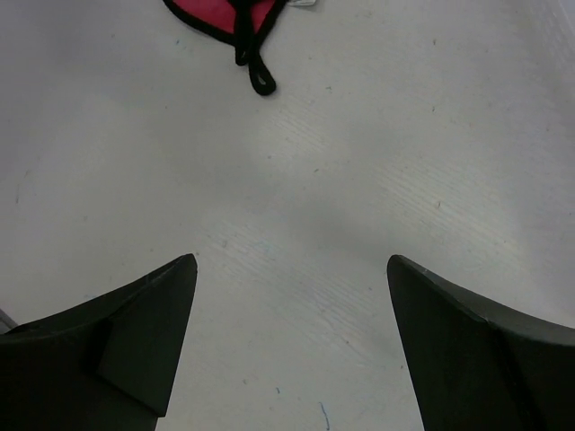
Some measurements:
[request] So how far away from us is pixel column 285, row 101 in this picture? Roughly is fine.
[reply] 307 millimeters
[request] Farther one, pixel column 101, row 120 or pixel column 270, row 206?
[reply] pixel column 101, row 120
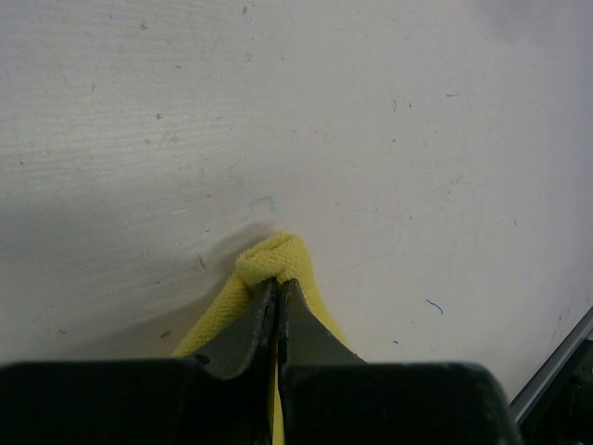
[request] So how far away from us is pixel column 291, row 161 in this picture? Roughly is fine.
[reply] 167 millimeters
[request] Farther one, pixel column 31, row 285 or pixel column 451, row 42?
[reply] pixel column 451, row 42
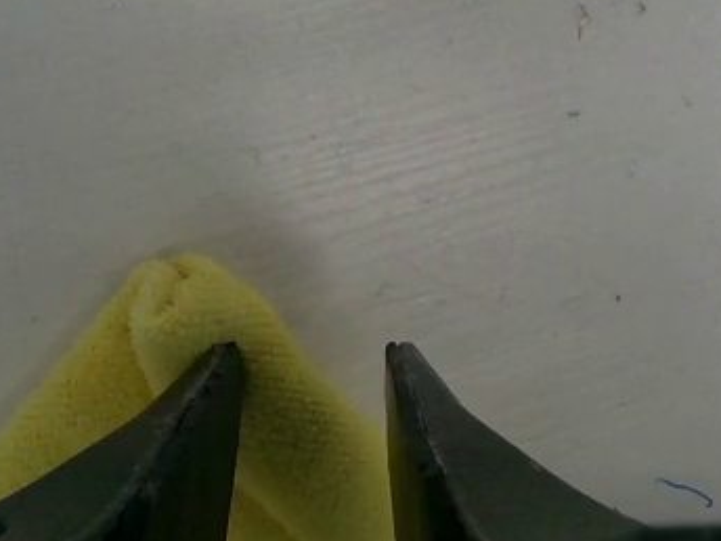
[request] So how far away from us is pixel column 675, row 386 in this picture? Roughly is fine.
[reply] 215 millimeters
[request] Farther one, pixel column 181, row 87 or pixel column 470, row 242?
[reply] pixel column 470, row 242
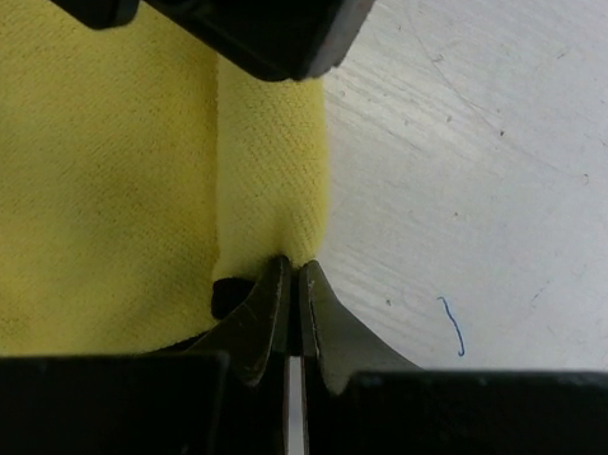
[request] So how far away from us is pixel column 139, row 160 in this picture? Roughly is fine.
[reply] 144 millimeters
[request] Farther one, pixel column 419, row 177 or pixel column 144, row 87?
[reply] pixel column 419, row 177
